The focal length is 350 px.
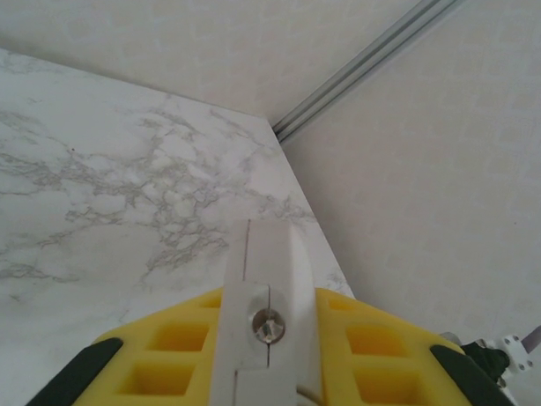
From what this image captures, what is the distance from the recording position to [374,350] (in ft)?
0.211

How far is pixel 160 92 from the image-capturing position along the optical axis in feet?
1.675

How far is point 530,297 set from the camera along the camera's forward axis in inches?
19.78

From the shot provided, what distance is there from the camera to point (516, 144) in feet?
1.679

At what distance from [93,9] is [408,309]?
636 mm

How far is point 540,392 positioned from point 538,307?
121 mm

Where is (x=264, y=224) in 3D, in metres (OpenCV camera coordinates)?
(-0.001, 0.004, 0.071)

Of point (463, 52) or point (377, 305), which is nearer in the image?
point (463, 52)

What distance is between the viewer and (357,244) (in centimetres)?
66.7

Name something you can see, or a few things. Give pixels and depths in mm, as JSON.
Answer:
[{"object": "remote", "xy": [261, 279], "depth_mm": 61}]

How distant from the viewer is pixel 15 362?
0.795ft

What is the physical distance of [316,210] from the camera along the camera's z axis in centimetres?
72.2

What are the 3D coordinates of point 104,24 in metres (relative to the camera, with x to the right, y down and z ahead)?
(-0.188, -0.202, 0.384)

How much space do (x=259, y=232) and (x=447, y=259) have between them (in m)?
0.590

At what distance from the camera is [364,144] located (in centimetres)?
66.1

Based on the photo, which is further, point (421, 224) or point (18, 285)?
point (421, 224)

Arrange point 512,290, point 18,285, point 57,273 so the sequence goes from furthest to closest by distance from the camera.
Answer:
point 512,290 > point 57,273 > point 18,285

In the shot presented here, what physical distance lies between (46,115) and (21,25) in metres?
0.096
